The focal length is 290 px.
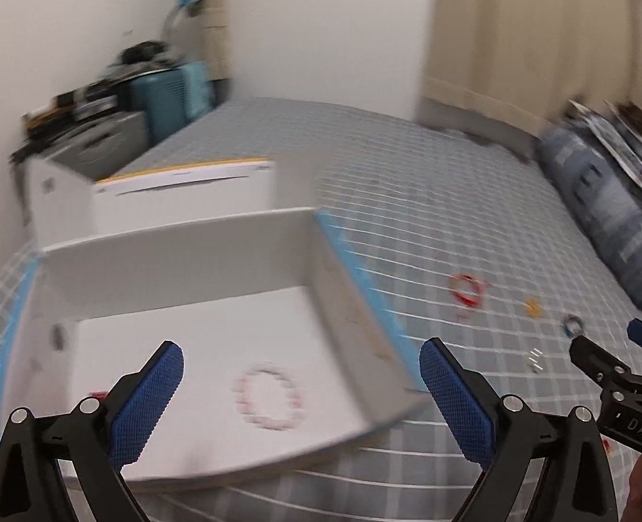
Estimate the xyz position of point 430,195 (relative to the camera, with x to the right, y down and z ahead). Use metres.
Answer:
(0.286, -0.170, 0.715)

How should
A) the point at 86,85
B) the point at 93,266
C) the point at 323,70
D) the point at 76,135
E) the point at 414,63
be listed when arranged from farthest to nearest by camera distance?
the point at 323,70 > the point at 414,63 > the point at 86,85 > the point at 76,135 > the point at 93,266

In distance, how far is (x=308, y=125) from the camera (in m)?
0.983

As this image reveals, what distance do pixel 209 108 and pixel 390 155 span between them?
78.8 centimetres

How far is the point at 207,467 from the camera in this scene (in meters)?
0.207

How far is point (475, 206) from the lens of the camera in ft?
2.331

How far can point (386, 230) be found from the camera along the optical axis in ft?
1.809

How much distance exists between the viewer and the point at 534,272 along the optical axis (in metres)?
0.507

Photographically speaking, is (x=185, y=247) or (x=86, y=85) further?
(x=86, y=85)

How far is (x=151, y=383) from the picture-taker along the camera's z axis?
0.078m

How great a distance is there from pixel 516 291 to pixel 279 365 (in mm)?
428

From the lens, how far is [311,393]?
0.285 m

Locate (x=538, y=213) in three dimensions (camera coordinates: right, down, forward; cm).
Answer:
(70.5, -15.2, 75.1)

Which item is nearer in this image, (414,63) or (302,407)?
(302,407)

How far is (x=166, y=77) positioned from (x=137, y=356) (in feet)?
3.221

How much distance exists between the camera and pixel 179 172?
0.467m

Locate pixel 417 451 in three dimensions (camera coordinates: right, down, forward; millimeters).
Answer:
(101, 191, 241)

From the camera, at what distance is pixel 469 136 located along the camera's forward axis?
1053 mm

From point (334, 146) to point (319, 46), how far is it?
20.91 inches

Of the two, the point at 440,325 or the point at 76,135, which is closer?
the point at 440,325

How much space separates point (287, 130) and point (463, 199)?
24.52 inches

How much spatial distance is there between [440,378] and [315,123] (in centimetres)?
105.9

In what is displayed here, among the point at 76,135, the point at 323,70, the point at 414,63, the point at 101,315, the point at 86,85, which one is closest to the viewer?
the point at 101,315
